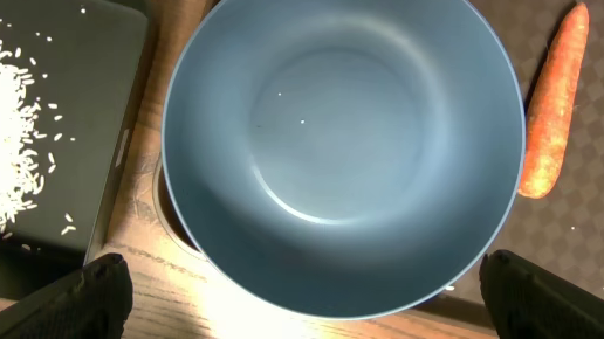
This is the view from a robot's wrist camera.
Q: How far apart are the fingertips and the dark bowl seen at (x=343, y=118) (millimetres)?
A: 166 millimetres
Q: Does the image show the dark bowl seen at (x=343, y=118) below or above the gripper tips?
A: Above
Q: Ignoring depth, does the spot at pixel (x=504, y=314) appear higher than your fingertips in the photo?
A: No
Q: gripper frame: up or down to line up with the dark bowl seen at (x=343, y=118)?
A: Down
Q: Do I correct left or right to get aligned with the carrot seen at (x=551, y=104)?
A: Right
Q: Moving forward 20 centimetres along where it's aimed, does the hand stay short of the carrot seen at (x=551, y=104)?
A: No
